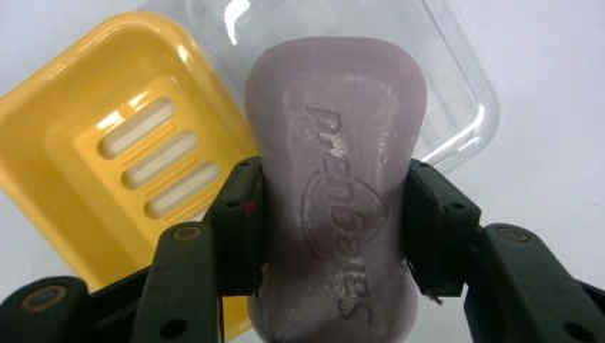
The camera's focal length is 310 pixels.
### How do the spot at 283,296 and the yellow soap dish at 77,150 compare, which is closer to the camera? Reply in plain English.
The spot at 283,296 is nearer.

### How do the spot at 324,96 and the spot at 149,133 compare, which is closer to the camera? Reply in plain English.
The spot at 324,96 is nearer.

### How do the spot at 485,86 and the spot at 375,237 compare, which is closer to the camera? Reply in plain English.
The spot at 375,237 is nearer.

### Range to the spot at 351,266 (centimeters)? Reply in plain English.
7.2 cm, roughly.

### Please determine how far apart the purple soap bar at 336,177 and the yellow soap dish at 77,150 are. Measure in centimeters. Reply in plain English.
They're about 12.9 cm apart.

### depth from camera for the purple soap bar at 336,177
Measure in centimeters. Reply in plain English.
7.2 cm from the camera.

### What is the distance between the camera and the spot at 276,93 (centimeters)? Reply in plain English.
Close to 7.2 cm.

